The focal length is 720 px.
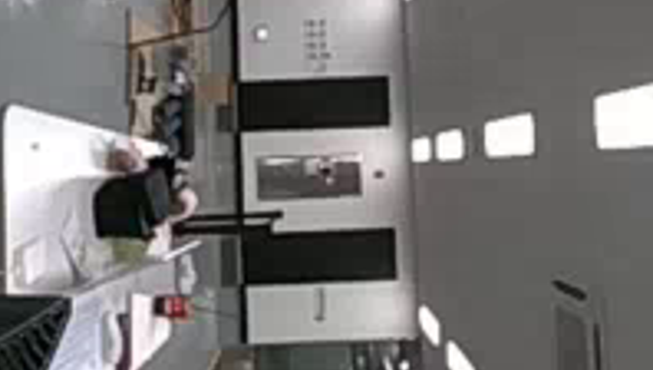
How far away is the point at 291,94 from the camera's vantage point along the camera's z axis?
7885 millimetres

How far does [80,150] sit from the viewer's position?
1.480 m

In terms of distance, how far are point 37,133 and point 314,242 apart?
7.043 metres

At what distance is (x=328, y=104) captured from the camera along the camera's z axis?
7.924 m

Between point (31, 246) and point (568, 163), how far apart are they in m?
3.539

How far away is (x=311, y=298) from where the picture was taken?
835.2cm

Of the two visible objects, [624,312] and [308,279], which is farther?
[308,279]

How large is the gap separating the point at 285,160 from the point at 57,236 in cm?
663.0

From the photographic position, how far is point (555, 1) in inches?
164.81

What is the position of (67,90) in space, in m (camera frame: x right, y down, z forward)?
(-1.278, -0.468, 3.491)

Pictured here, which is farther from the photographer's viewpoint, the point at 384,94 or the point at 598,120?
the point at 384,94

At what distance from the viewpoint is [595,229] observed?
385.5 centimetres

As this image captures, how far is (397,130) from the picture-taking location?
801.7 centimetres

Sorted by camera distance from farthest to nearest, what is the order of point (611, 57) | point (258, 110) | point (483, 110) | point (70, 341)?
point (258, 110) > point (483, 110) > point (611, 57) > point (70, 341)

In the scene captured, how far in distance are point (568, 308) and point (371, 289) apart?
417.0 cm

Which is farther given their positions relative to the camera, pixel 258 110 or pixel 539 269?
pixel 258 110

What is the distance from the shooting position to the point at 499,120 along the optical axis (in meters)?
5.482

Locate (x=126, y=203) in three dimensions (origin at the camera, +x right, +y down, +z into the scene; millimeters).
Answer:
(-436, 37, 1574)

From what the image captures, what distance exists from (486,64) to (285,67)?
2758mm

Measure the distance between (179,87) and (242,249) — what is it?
112.72 inches

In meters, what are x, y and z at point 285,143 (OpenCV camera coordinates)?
(-0.458, -0.472, 7.929)

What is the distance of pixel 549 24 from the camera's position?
4336 millimetres

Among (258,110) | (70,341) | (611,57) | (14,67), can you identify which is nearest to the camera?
(70,341)
